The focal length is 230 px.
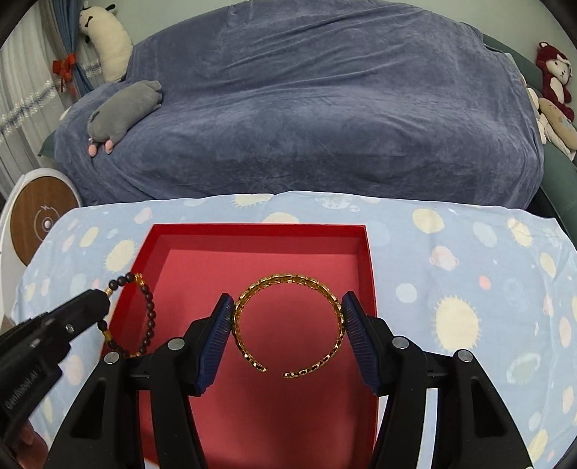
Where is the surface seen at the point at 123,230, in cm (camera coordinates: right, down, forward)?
(-27.8, -0.8, 32.1)

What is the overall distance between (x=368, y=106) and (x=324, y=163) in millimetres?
251

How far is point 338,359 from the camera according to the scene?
0.591ft

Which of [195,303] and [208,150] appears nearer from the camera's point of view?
[195,303]

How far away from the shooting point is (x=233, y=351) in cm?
19.3

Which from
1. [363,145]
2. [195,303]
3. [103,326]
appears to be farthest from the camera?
[363,145]

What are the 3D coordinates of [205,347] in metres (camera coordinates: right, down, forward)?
(-0.030, 0.041, 0.074)

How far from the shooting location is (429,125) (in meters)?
0.577

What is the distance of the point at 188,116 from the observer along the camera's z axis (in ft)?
2.471

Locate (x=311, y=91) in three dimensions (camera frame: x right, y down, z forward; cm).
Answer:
(8.4, -52.9, 74.2)

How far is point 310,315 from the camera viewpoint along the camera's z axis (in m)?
0.210

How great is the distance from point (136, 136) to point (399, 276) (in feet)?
3.234

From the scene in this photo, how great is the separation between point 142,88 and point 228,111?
58.2 centimetres

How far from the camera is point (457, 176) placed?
0.614 m

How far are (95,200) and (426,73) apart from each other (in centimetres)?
160.0

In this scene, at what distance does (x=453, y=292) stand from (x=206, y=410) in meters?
0.275

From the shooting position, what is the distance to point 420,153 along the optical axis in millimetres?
601

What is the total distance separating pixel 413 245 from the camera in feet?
0.820

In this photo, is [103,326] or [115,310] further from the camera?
[115,310]

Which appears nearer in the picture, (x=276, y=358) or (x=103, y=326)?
(x=103, y=326)

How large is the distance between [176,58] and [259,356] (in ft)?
4.568

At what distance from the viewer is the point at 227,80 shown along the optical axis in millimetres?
861

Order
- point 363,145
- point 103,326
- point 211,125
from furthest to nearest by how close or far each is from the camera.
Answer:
1. point 211,125
2. point 363,145
3. point 103,326
